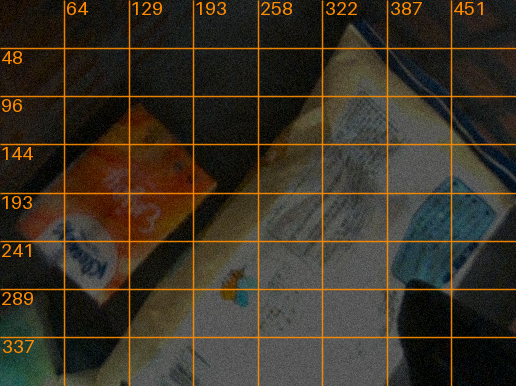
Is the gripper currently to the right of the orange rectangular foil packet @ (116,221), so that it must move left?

Yep

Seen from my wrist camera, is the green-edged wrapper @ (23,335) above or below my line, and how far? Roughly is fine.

Down: 8 centimeters

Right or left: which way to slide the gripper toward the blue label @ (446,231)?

Right

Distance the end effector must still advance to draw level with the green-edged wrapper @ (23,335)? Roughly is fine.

Around 6 centimeters

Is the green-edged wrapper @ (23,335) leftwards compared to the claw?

Yep

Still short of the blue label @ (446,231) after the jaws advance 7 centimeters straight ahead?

Yep

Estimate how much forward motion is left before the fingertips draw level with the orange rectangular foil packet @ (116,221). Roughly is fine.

Around 8 centimeters

